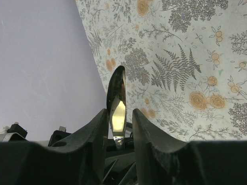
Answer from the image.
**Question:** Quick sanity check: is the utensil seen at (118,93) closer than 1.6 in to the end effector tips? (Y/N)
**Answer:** Y

